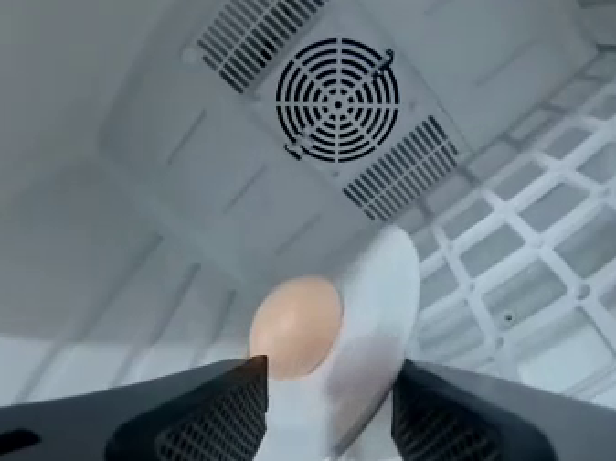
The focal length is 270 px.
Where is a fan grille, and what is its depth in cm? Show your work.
Pixel: (339, 88)
Edge pixels: (338, 39), (338, 161)
Size in the image = 161 - 39 = 122 px
True size ≈ 8.3 cm
Distance from the camera = focal length × true size / size in the image = 270 × 8.3 / 122 = 18.4 cm
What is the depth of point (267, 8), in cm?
14.4
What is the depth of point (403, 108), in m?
0.18
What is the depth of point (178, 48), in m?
0.15
